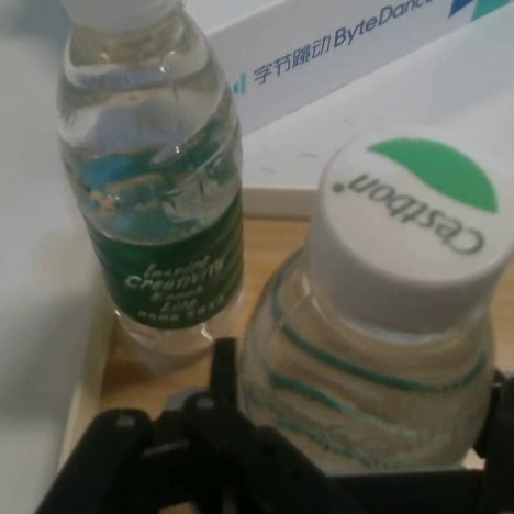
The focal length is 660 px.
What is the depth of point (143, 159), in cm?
19.4
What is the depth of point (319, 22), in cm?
35.3
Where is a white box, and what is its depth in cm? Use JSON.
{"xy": [291, 44], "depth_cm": 35.2}
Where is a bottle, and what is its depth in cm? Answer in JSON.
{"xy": [149, 132], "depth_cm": 18.8}
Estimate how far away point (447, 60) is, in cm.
41.5
